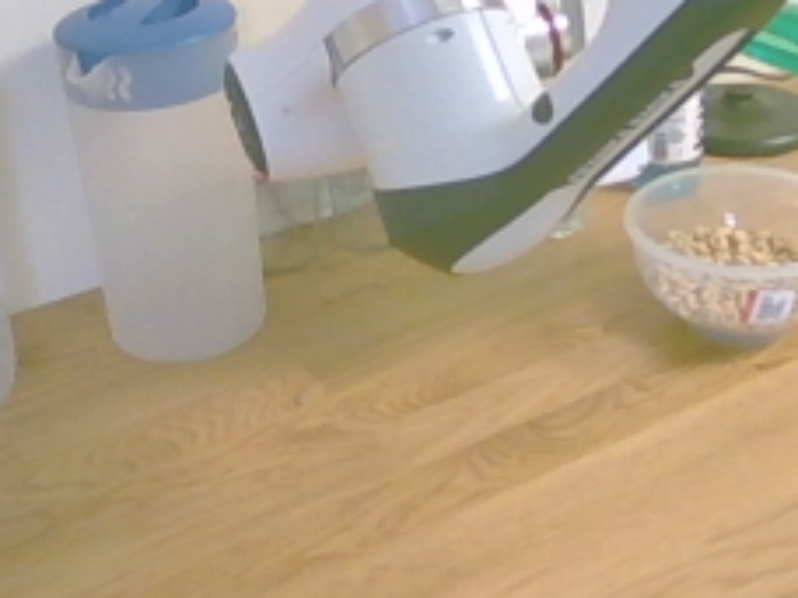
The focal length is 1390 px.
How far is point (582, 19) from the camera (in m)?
0.83
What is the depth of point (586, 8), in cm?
82.7
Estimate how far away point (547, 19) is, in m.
0.81
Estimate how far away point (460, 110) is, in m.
0.66
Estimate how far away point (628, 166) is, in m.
0.87
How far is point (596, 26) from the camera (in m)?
0.83
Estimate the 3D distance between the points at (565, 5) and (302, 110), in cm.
19.0
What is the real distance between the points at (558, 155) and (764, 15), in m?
0.11
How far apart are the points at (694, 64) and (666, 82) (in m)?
0.01
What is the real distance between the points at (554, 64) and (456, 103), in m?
0.17
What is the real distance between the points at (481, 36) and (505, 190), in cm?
8.1
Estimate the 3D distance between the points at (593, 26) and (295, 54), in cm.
21.0
